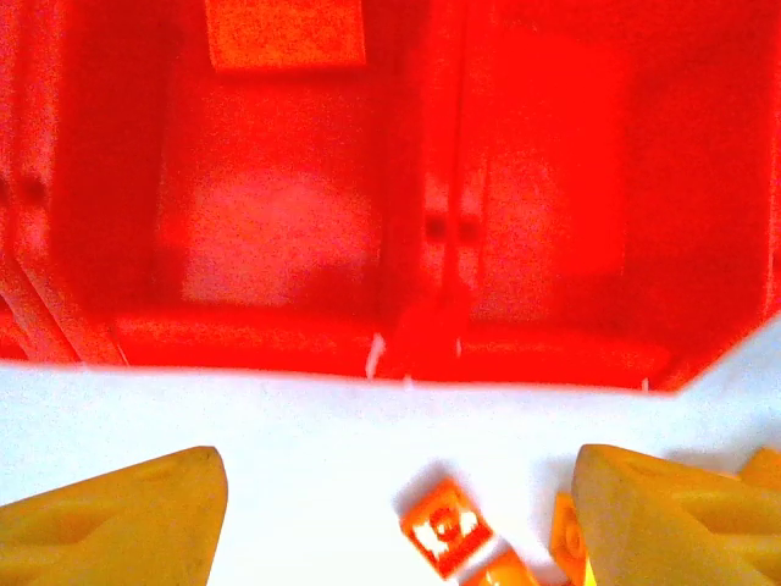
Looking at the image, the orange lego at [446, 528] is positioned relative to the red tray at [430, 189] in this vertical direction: down.
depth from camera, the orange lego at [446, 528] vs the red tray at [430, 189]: farther
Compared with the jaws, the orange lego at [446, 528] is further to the right in the image.
